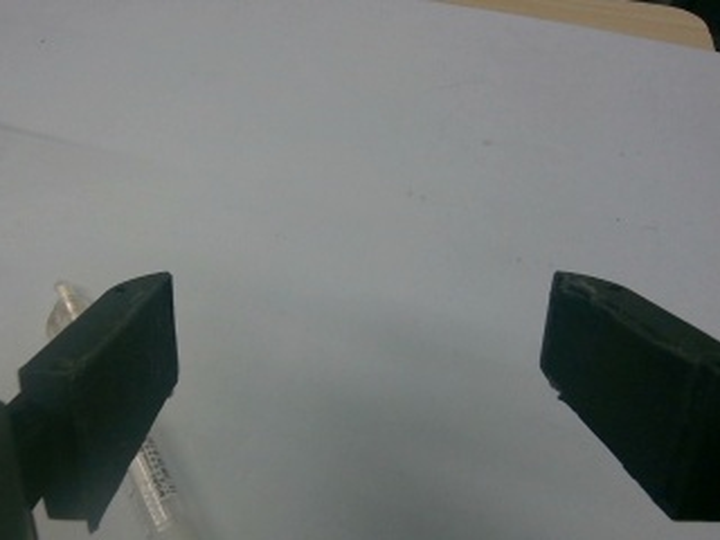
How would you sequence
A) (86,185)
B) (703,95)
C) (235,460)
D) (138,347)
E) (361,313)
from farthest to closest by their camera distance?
(703,95), (86,185), (361,313), (235,460), (138,347)

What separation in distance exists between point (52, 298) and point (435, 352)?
139 millimetres

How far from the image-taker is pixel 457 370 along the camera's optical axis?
0.551 feet

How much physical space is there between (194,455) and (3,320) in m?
0.087

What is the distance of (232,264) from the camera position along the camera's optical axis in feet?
0.605

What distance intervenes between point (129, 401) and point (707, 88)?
32.0 centimetres

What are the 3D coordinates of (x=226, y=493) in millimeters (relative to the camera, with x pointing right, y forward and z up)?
(-39, 137, -64)

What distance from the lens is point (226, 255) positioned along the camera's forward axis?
0.187 meters

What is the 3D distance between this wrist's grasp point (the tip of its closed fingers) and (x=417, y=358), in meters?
0.064

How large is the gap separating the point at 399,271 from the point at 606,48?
0.670 ft

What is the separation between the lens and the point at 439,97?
0.255 meters

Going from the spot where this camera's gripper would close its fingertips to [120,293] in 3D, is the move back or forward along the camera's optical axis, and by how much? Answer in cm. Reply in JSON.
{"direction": "back", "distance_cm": 3.1}

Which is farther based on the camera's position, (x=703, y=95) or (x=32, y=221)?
(x=703, y=95)

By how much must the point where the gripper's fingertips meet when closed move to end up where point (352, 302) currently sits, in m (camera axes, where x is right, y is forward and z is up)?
(-0.001, 0.067, -0.005)

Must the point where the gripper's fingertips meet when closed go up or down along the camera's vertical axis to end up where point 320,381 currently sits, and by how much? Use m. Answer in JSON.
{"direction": "down", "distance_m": 0.030}

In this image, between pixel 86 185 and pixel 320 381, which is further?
pixel 86 185

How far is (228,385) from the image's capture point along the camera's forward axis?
156 millimetres

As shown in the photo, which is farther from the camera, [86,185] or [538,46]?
[538,46]

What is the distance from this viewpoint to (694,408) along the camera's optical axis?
67 millimetres

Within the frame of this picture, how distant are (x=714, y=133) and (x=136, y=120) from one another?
282 mm

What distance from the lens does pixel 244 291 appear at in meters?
0.178

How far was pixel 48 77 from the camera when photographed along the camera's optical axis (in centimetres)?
24.4

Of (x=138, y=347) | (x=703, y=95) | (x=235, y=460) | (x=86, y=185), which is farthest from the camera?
(x=703, y=95)

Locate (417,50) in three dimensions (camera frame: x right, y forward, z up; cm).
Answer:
(3.1, 27.8, 12.3)

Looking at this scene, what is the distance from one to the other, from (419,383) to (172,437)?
8.0 cm

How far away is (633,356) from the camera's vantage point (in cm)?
7.7

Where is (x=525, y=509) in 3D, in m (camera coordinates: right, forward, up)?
(0.047, 0.144, -0.068)
